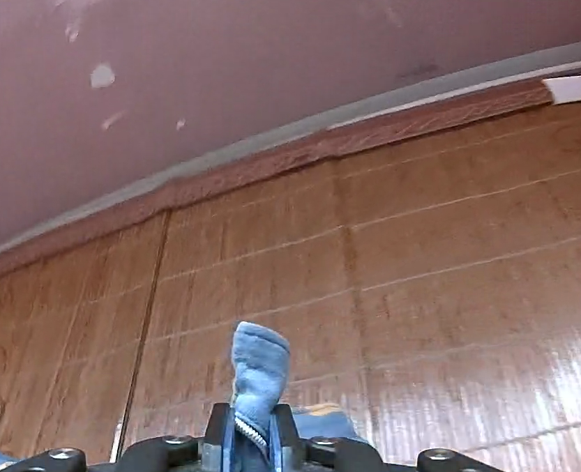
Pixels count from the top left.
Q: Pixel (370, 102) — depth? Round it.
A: Approximately 20 in.
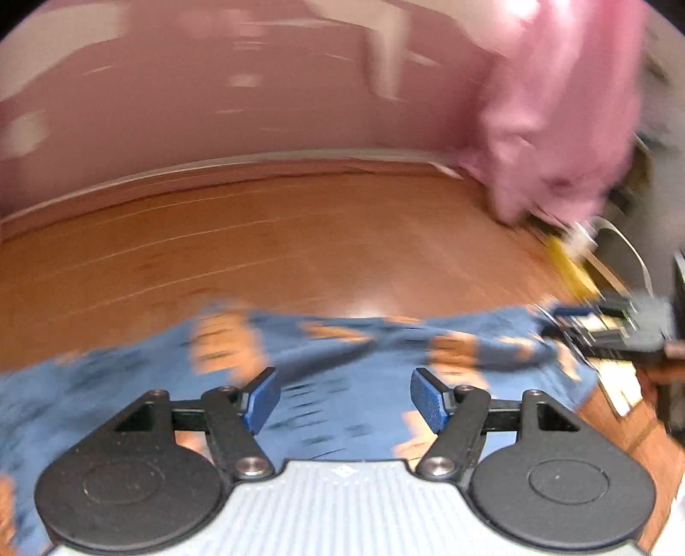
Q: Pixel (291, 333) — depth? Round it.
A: Approximately 10 in.
